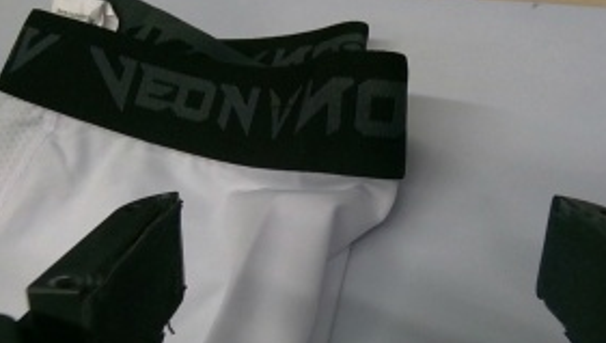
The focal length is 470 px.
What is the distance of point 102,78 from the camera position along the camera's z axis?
0.174 metres

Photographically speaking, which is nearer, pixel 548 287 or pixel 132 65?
pixel 548 287

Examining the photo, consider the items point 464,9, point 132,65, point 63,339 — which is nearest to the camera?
point 63,339

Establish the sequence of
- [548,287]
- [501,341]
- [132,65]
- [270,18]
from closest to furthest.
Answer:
[548,287] < [501,341] < [132,65] < [270,18]

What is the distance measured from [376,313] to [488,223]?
43 mm

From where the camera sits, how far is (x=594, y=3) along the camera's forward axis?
205 millimetres

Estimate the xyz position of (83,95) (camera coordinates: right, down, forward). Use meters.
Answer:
(-0.081, -0.028, 0.175)

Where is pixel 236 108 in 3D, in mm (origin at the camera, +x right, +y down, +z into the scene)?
(-23, -22, 164)

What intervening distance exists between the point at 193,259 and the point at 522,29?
0.148 meters

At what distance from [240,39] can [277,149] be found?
0.084 m

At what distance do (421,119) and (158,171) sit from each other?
95mm

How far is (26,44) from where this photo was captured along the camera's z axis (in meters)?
0.182

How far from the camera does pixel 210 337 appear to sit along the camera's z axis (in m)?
0.120

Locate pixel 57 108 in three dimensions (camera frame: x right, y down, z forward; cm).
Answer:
(-9.2, -2.3, 17.7)

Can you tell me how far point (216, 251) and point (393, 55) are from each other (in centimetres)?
8.0

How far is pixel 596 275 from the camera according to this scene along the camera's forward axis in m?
0.076

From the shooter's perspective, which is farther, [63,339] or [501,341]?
[501,341]

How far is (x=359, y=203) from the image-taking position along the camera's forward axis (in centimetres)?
13.4

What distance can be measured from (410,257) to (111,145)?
0.375 ft

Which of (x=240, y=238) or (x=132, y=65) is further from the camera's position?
(x=132, y=65)

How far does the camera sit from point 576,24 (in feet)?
0.566

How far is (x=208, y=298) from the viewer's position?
0.138 m

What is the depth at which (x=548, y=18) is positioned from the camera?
0.585ft
